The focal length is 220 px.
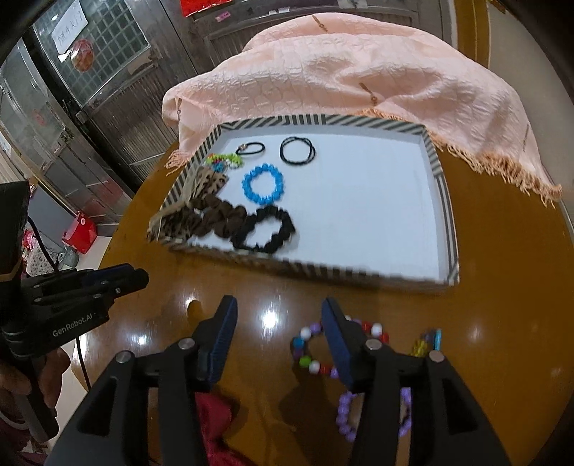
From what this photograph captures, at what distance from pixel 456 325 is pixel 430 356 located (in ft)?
0.442

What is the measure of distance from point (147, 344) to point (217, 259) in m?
0.140

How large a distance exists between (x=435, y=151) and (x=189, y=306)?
33.7 centimetres

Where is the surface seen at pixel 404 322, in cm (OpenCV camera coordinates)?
(11.1, 6.8, 16.0)

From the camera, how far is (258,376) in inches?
6.70

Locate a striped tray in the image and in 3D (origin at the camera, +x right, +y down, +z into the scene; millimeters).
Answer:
(441, 179), at (176, -70, 179)

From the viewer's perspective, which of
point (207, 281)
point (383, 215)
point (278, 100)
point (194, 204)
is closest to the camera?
point (383, 215)

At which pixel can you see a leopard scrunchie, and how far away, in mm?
(179, 219), 251 mm

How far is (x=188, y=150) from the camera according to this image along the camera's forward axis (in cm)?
36.4

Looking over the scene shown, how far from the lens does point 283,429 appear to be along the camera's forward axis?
0.456 ft

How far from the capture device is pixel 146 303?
241 mm

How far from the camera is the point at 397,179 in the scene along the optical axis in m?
0.230

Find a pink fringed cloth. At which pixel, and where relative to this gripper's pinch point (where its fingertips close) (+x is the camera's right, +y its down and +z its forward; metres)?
(341, 72), offset (0.111, -0.338, 0.154)

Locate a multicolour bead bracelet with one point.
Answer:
[309,350]

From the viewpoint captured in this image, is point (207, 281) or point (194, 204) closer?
point (207, 281)

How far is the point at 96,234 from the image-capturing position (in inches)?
75.80

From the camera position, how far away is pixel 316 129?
296mm

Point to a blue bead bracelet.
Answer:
(264,185)

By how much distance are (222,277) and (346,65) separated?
1.313ft

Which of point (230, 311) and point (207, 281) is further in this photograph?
point (207, 281)

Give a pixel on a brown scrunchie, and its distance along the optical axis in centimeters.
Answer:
[215,219], 24.0 centimeters

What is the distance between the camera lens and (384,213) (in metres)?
0.214

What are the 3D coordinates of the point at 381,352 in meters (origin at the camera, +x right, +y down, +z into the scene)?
(0.039, 0.040, 0.068)
